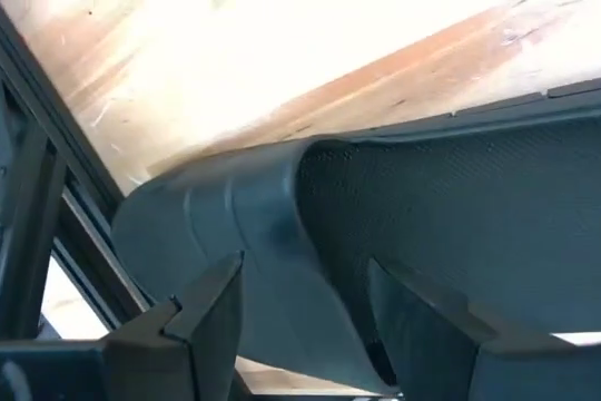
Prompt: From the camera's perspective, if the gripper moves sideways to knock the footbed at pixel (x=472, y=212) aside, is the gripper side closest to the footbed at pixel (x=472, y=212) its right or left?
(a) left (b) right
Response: b

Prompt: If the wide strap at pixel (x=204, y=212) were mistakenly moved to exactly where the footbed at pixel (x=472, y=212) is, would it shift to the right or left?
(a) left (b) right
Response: b

